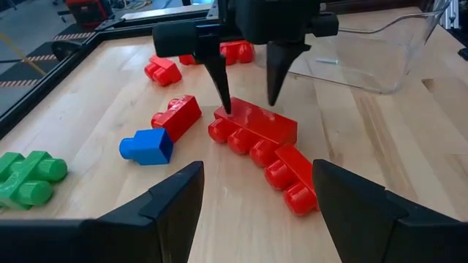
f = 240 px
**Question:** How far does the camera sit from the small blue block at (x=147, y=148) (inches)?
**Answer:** 10.6 in

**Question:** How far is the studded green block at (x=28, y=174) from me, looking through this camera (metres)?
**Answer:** 0.271 m

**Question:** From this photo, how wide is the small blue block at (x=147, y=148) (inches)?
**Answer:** 1.7 in

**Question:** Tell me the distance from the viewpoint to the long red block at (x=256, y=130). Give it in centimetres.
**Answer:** 26.0 cm

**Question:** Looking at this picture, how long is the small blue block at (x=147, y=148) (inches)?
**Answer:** 2.4 in

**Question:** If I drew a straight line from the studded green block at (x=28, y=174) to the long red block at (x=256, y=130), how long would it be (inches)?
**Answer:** 10.5 in

